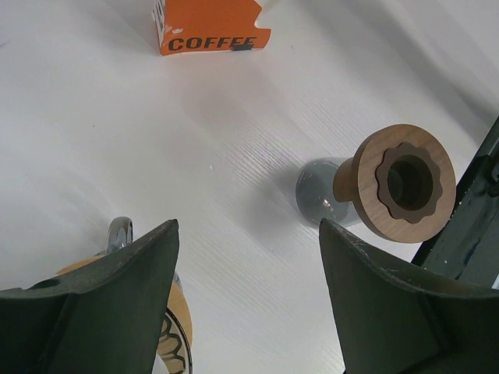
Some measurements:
the orange box at (208, 30) horizontal side vs hand = Left.
the orange box at (208, 30) distance along gripper axis = 243 mm.
